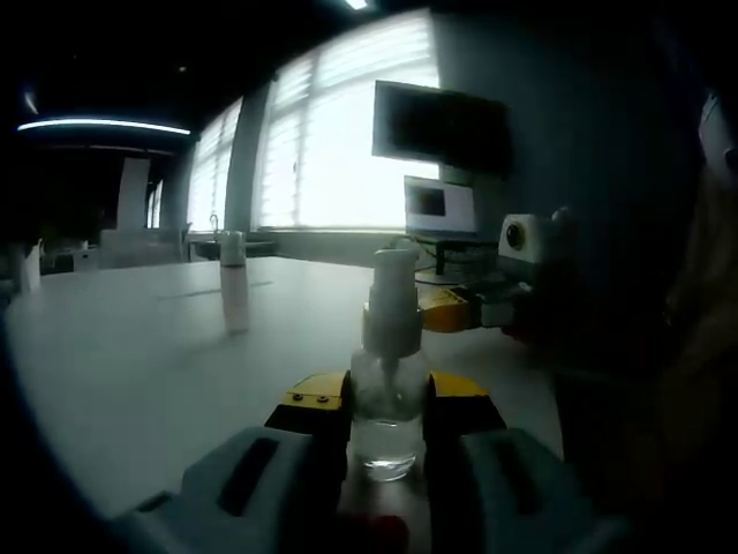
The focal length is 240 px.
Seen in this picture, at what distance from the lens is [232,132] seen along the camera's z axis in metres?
2.400

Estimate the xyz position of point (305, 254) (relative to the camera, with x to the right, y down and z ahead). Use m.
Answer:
(-0.517, -0.090, 1.716)

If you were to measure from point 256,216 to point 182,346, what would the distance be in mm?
2190

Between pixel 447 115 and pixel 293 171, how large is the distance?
1.356m

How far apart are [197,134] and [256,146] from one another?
2.469m

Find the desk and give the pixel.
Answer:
(138, 345)

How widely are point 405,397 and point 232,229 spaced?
108.58 inches

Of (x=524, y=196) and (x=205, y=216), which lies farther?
(x=205, y=216)

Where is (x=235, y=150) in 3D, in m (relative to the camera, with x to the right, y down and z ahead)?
(-1.647, -1.358, 2.289)

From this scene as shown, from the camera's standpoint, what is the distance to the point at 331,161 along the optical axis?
158.9 cm

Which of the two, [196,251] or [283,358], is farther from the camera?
[196,251]

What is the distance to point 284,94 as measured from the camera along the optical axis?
1876 mm

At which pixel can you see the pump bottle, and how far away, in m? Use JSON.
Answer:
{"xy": [388, 381], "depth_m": 0.082}

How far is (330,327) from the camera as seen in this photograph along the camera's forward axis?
30.8 cm

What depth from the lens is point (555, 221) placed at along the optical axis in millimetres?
188

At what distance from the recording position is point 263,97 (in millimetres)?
2021

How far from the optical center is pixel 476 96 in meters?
0.984

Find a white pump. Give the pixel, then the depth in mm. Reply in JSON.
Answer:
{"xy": [391, 302], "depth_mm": 83}

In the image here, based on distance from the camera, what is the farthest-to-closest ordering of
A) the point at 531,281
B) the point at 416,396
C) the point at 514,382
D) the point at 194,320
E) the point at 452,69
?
the point at 452,69 → the point at 194,320 → the point at 531,281 → the point at 514,382 → the point at 416,396

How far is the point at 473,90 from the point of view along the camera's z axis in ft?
3.258
